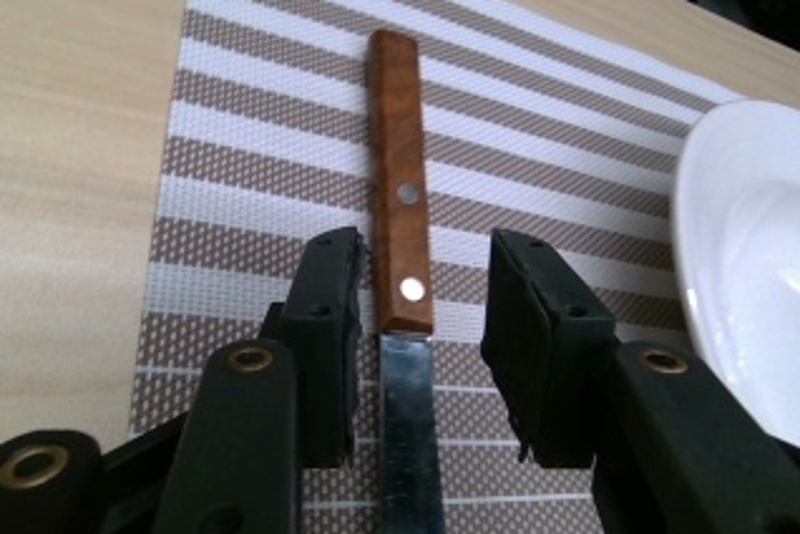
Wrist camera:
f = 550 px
Which half of the photo would you search to find the part of the striped placemat at 559,114, left or right?
right
With 12 o'clock as straight ahead, which is closer to the direction of the striped placemat at 559,114 for a viewer in front of the camera looking back at it: 3 o'clock or 9 o'clock?
9 o'clock
